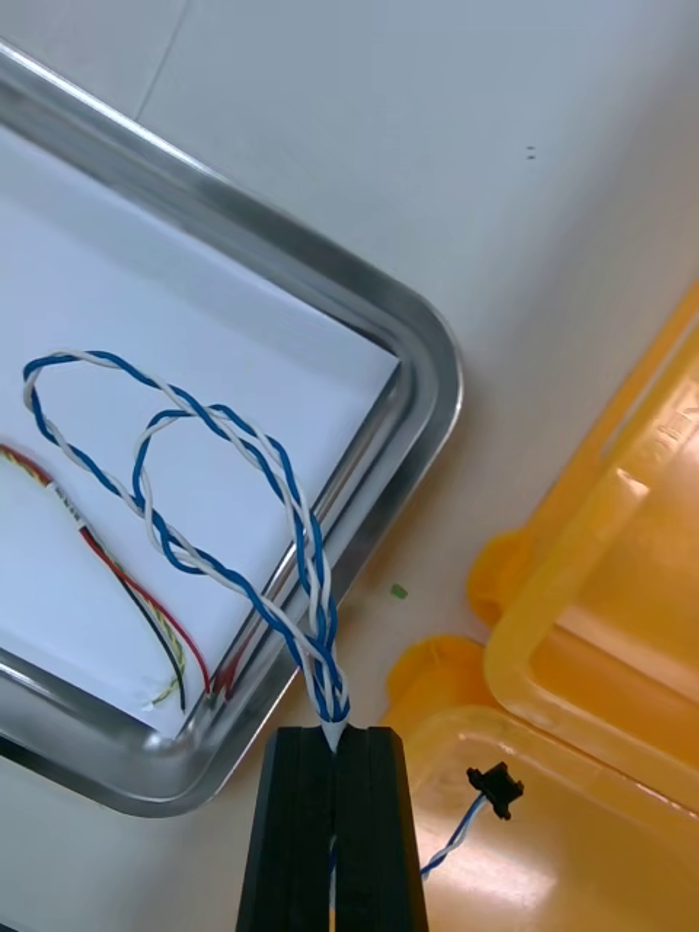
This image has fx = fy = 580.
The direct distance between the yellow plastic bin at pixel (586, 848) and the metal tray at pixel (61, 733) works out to 27 centimetres.
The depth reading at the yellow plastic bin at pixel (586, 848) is 29 centimetres.
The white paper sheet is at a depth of 23 centimetres.
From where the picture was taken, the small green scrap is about 26 centimetres away.
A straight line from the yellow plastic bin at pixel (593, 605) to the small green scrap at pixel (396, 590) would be 9 centimetres long.
